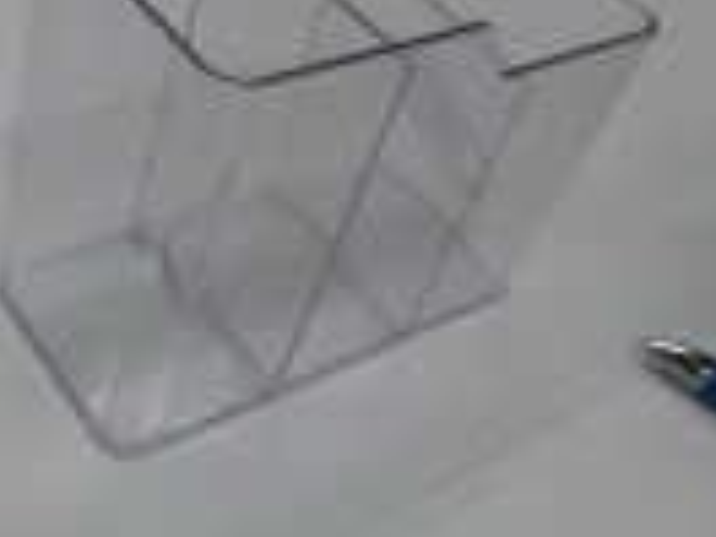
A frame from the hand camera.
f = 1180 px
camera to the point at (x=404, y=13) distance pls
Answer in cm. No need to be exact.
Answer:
27 centimetres
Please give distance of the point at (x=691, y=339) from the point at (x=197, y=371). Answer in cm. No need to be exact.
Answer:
15 centimetres
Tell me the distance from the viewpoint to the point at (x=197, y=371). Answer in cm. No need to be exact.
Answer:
24 centimetres
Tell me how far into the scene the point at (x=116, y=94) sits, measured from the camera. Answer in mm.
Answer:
204 millimetres
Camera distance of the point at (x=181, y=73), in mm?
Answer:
187 millimetres
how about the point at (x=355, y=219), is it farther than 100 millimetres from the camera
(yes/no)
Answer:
Yes
